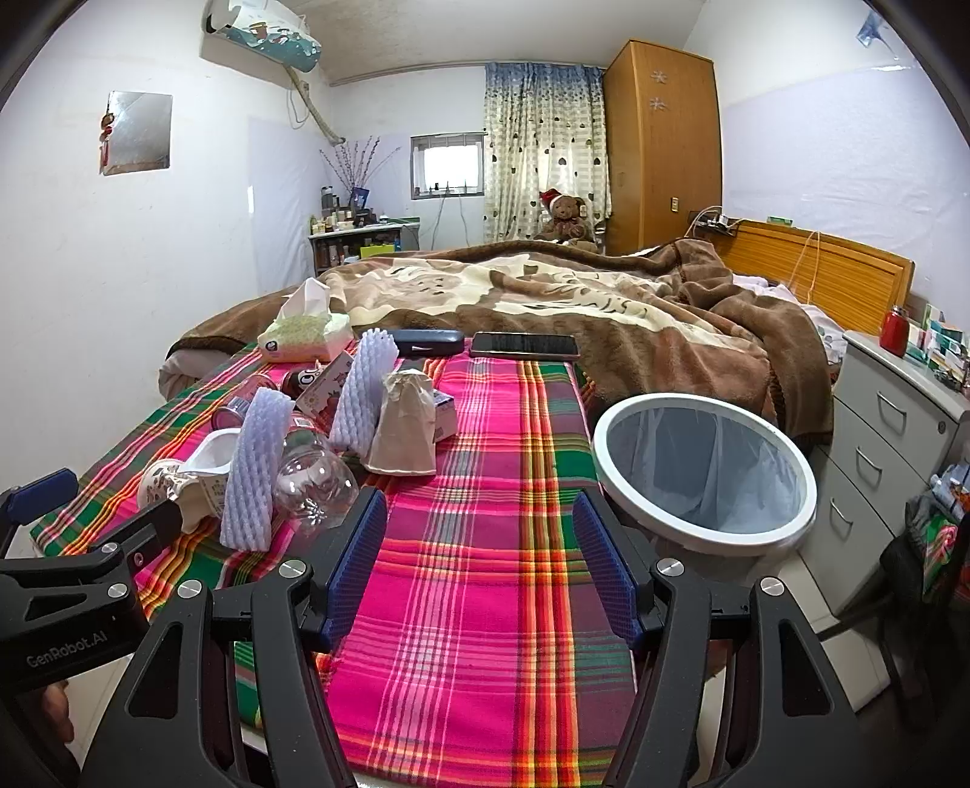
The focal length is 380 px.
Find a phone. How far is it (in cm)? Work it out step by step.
Pixel: (503, 346)
Endpoints: (472, 344), (578, 348)
Apparent size = √((578 - 472)² + (348 - 344)²) = 106 px
Real size ≈ 16.0 cm
Depth = focal length · real size / apparent size = 380 · 16.0 / 106 = 57.4 cm
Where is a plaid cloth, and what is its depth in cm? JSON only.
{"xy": [479, 666], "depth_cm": 16.3}
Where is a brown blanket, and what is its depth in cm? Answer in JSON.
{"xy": [665, 321], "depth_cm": 77.4}
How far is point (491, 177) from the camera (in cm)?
241.6
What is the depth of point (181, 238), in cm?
120.2
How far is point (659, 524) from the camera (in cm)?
24.0
